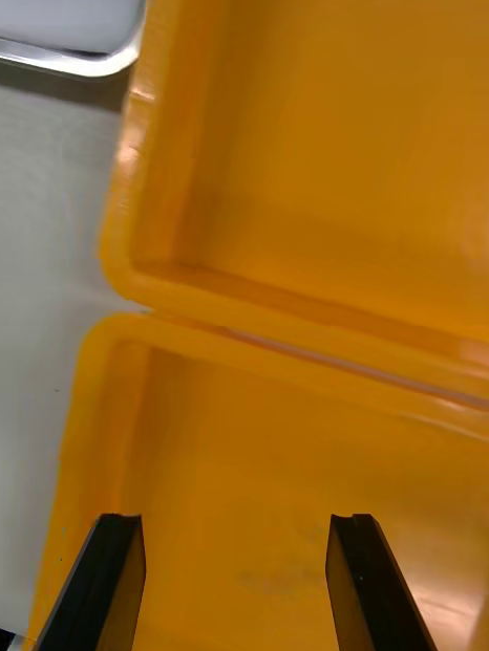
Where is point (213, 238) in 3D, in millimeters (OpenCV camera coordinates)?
(-19, -54, 255)

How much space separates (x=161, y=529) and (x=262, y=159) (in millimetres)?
258

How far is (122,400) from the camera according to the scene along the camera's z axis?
246 millimetres

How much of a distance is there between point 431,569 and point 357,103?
0.979ft

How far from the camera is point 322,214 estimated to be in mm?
246

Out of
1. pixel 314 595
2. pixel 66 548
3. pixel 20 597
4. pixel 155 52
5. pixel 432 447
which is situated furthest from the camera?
pixel 20 597

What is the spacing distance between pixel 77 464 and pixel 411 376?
0.176 metres

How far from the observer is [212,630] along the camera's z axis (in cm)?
30.0

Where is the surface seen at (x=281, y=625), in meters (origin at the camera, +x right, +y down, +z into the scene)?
(0.027, 0.214, 0.293)

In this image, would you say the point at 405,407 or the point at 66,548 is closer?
the point at 405,407

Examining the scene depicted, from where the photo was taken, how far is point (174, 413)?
10.94 inches

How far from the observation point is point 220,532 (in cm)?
28.7

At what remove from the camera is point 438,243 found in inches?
9.48

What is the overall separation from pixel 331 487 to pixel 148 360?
0.147 m

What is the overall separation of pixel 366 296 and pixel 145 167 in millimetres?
144

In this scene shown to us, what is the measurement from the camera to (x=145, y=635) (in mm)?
307

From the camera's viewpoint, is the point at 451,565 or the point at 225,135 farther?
the point at 451,565

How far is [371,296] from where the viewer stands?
0.818ft

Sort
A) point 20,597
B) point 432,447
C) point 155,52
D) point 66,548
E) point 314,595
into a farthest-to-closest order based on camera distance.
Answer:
point 20,597 > point 314,595 > point 432,447 > point 66,548 > point 155,52

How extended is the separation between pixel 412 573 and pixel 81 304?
284 millimetres

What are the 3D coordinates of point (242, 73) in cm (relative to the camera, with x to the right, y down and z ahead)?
(-0.1, -14.6, 23.8)

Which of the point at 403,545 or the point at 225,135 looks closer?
the point at 225,135

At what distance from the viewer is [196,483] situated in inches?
11.17
